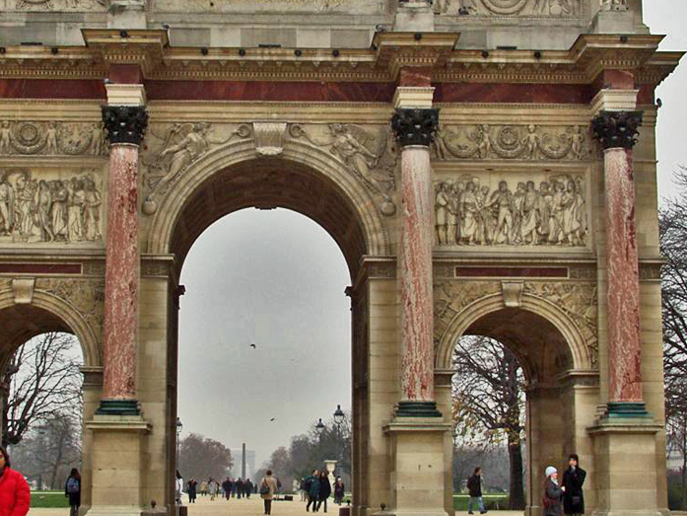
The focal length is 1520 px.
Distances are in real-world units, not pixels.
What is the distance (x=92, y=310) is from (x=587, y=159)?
10365 mm

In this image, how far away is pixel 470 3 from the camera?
31278 millimetres

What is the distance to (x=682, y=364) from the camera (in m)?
47.1

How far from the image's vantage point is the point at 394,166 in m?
30.3

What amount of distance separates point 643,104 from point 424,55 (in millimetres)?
4838

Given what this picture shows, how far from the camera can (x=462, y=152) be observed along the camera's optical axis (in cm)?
3063

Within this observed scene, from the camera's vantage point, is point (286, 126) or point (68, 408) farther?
point (68, 408)

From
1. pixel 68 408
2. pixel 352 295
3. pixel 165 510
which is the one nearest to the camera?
pixel 165 510

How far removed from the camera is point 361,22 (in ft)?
101

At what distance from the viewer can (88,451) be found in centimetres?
2934

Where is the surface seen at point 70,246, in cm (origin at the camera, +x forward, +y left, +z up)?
(2978, 539, 23)

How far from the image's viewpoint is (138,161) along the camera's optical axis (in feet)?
97.0

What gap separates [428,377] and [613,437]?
143 inches

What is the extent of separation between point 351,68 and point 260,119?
82.3 inches

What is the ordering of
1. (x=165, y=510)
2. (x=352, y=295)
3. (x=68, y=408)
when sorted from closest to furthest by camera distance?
(x=165, y=510), (x=352, y=295), (x=68, y=408)

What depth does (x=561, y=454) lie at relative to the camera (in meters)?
31.7

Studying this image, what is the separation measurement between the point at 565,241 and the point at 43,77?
1095 centimetres

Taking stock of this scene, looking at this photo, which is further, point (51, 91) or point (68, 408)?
point (68, 408)

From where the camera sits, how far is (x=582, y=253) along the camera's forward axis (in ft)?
99.8

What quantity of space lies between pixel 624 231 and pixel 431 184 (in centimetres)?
383

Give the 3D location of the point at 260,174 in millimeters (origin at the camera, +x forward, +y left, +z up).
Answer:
(31938, 1746, 1768)

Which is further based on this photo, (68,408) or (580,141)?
(68,408)

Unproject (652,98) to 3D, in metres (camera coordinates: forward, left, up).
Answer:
(31.27, -6.32, 3.27)
